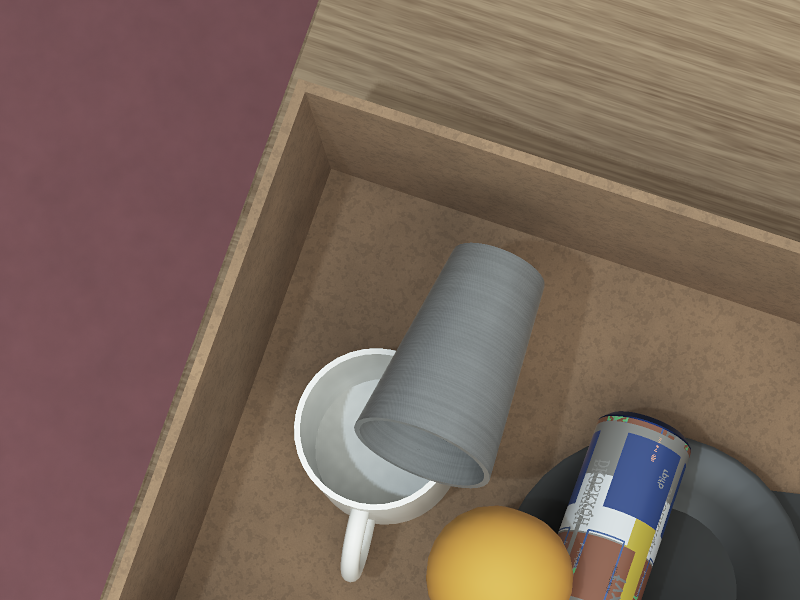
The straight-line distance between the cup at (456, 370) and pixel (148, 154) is 1.13 m.
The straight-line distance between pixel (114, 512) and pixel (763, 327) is 1.00 m.
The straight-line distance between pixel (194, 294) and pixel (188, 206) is 0.09 m.
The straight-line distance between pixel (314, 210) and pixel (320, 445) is 0.14 m.
